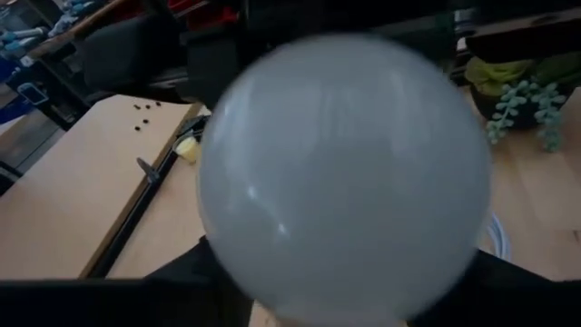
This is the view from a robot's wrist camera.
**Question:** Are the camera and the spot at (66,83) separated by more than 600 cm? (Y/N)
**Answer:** N

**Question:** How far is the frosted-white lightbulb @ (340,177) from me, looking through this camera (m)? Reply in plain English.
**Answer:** Along the camera's viewing axis, the frosted-white lightbulb @ (340,177) is 0.063 m out.

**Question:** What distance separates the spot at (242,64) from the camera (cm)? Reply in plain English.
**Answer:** The depth of the spot at (242,64) is 10.8 cm.

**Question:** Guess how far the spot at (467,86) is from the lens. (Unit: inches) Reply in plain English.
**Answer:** Looking through the camera, the spot at (467,86) is about 17.6 in away.

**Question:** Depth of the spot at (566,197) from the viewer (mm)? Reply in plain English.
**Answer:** From the lens, the spot at (566,197) is about 287 mm away.

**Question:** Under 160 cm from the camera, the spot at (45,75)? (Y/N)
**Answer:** N

